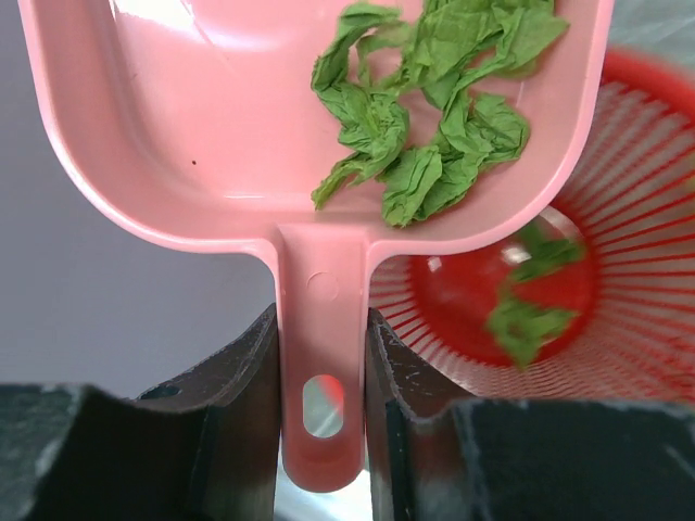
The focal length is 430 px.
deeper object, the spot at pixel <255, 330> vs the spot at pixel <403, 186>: The spot at pixel <403, 186>.
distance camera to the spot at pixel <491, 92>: 13.0 centimeters.
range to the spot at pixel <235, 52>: 12.7 centimeters.
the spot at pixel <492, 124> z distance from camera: 12.8 centimeters.
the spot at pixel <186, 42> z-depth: 12.6 centimeters.
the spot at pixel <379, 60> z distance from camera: 13.0 centimeters.
